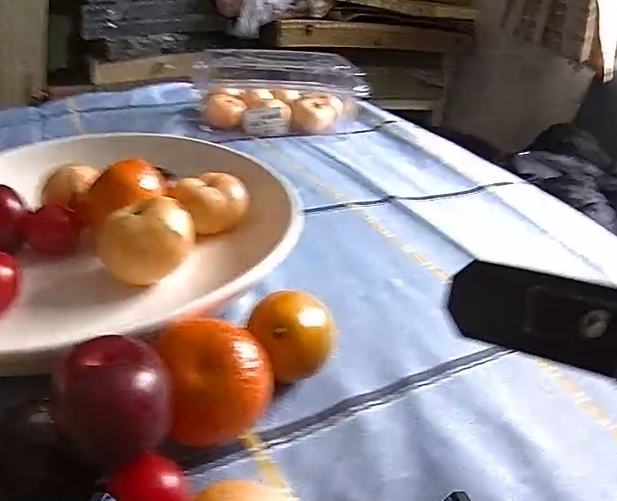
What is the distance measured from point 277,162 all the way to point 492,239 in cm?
18.9

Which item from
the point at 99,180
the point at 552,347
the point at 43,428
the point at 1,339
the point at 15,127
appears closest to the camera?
the point at 552,347

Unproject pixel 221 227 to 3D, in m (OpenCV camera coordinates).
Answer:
(-0.048, -0.013, 0.288)

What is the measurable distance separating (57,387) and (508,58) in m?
1.72

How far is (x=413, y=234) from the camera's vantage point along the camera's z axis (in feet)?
1.15

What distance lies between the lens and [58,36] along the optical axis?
4.091 ft

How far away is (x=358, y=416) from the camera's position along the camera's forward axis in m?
0.20

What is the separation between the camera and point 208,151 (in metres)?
0.35

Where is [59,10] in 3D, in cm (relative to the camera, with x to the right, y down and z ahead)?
(-66.3, -70.9, 121.0)

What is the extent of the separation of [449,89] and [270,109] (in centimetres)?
146.4

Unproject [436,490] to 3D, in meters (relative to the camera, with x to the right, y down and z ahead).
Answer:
(0.048, 0.086, 0.170)

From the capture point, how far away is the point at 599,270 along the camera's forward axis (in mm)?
350

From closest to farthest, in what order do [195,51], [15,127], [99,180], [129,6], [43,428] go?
[43,428] → [99,180] → [15,127] → [129,6] → [195,51]

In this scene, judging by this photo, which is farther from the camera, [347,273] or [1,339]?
[347,273]

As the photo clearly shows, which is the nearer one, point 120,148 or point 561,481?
point 561,481

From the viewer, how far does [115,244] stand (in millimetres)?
224

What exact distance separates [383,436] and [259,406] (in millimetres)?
56

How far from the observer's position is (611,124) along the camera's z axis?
1237mm

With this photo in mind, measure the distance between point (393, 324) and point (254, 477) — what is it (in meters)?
0.12

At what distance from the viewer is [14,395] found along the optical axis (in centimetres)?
18.2

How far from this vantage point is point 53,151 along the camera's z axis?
0.35 metres

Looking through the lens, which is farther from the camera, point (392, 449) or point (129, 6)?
point (129, 6)

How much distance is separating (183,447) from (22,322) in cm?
10.3
